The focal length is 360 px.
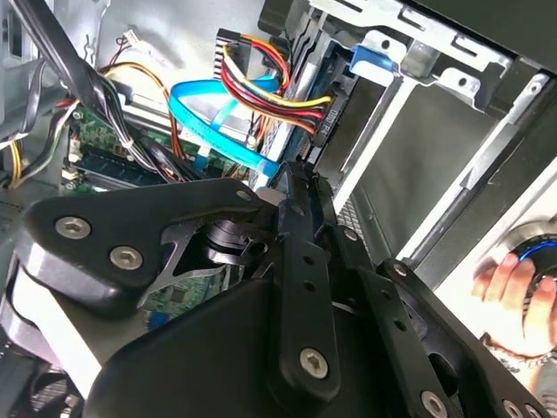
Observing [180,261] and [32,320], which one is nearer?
[32,320]

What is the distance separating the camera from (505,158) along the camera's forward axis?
0.473 feet

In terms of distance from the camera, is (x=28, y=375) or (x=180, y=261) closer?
(x=180, y=261)

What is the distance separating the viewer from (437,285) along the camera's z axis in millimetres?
182

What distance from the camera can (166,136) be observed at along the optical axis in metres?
0.307

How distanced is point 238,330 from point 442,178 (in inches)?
6.81

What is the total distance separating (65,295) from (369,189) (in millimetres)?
257

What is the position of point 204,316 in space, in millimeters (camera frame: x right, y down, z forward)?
(-15, 21, 70)

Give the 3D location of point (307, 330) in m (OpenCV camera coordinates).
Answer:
(0.006, 0.024, 0.069)

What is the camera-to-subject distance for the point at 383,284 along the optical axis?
0.098 metres

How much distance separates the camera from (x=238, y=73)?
0.152m

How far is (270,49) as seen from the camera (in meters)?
0.183

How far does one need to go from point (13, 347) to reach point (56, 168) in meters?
0.177

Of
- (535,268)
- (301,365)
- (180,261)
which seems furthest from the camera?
(535,268)

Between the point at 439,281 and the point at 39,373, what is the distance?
0.358m

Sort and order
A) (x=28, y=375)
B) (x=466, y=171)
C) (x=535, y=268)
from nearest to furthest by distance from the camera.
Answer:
(x=466, y=171) → (x=28, y=375) → (x=535, y=268)

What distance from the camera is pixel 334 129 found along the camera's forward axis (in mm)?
160

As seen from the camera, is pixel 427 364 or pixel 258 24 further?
pixel 258 24

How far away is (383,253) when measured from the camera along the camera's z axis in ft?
0.788

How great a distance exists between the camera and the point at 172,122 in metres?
0.273

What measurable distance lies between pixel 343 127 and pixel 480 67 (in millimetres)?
56

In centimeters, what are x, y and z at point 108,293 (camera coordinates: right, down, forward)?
(-3.1, 1.5, 6.4)

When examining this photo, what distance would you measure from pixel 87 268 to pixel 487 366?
0.095 metres
